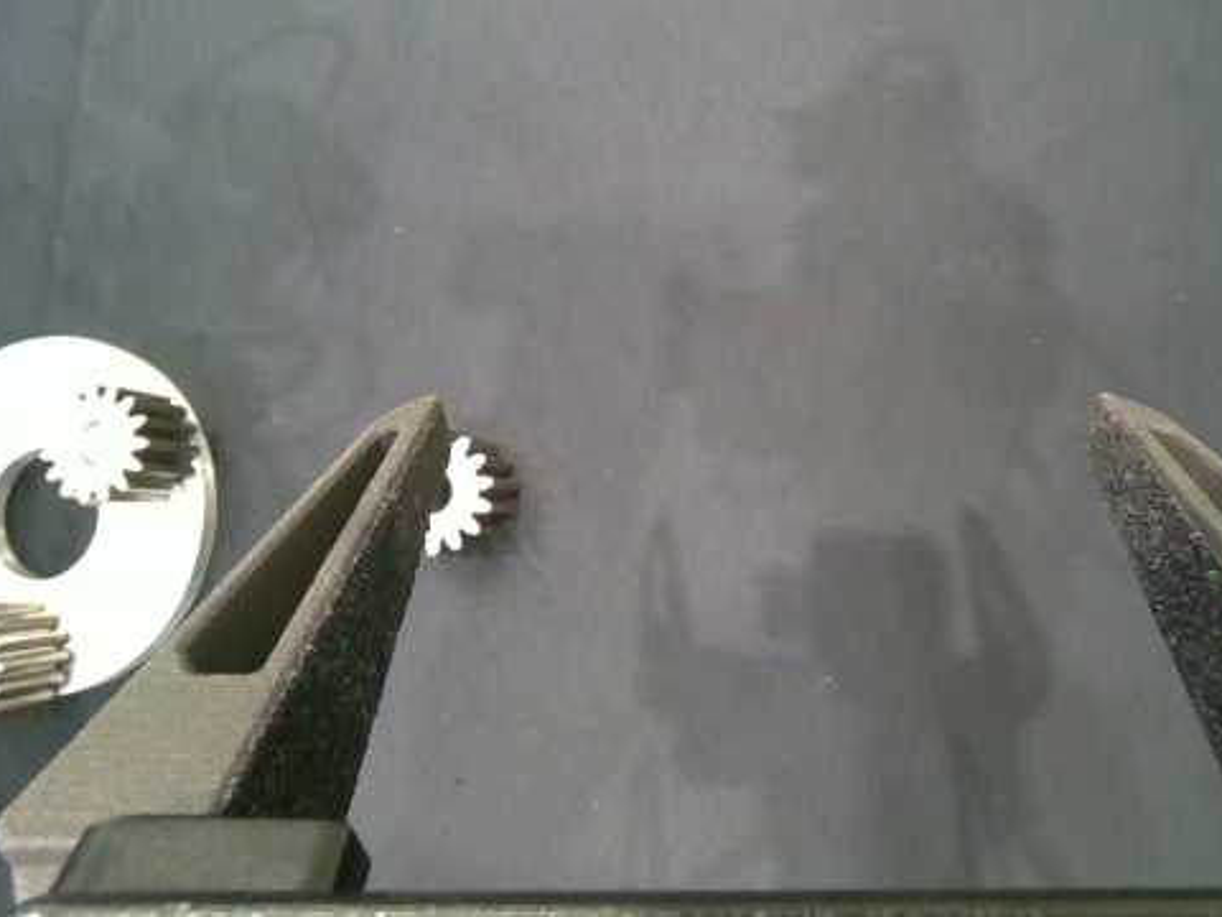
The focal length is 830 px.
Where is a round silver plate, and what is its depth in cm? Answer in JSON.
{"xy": [123, 597], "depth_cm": 30.5}
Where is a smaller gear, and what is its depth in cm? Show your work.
Position in the image: (123, 454)
Opposite edges: (114, 389), (124, 500)
Size in pixels = sqrt((124 - 114)**2 + (500 - 389)**2) = 111 px
Real size ~ 3.9 cm
Depth = focal length * real size / size in pixels = 830 * 3.9 / 111 = 29.2 cm
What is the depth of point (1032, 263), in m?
0.272
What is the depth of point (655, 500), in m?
0.285
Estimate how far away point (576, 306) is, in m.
0.296
